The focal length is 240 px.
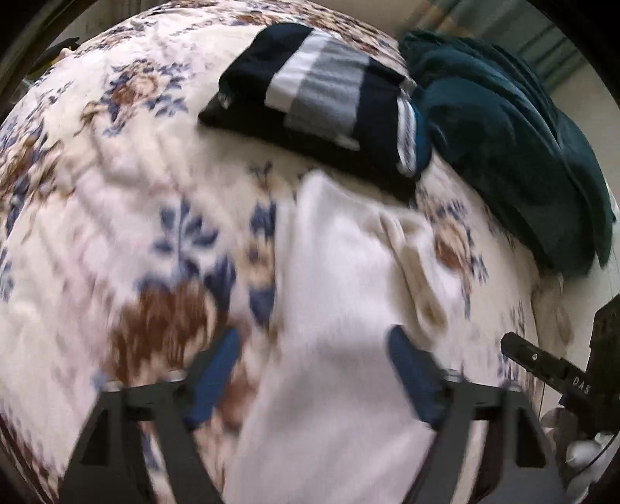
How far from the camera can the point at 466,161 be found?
389 mm

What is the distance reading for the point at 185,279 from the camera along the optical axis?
0.635ft

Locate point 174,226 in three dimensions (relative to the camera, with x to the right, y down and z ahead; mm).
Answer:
(-131, -34, 202)

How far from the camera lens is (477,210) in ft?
1.378

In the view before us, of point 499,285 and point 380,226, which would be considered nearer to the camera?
point 380,226

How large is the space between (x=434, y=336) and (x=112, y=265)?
32.1 cm

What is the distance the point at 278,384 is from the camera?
0.198 m

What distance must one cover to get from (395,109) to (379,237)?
8.61 inches

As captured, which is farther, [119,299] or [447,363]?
[447,363]

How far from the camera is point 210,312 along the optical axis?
7.68 inches

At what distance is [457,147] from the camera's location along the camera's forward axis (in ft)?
1.235

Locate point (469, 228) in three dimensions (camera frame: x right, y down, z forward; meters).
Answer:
(0.309, -0.065, 0.384)

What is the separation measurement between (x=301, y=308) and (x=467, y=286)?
30.2 centimetres

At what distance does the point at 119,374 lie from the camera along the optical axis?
0.469 feet

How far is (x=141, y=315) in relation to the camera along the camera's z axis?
0.168 metres

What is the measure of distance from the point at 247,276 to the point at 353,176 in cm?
19.6

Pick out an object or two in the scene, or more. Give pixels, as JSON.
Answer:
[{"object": "white knitted garment", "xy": [341, 309]}]
